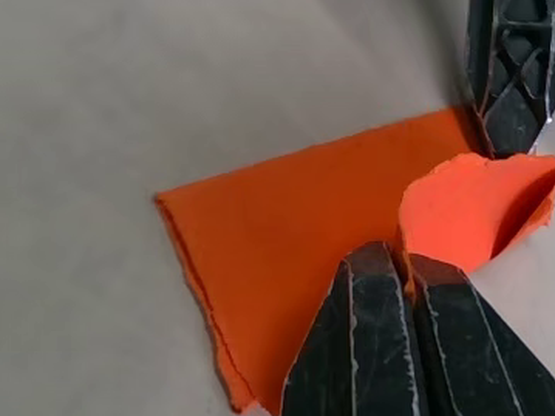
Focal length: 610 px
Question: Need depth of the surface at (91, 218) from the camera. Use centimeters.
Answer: That's 9.2 cm.

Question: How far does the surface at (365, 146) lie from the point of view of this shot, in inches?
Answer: Maybe 5.2 in.

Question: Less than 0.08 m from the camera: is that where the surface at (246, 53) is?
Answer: no

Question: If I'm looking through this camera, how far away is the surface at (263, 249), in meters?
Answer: Looks like 0.107 m.

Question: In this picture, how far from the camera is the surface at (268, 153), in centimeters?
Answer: Somewhere near 11.4 cm.

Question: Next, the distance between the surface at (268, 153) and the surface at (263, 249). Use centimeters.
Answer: Best guess: 1.9 cm.

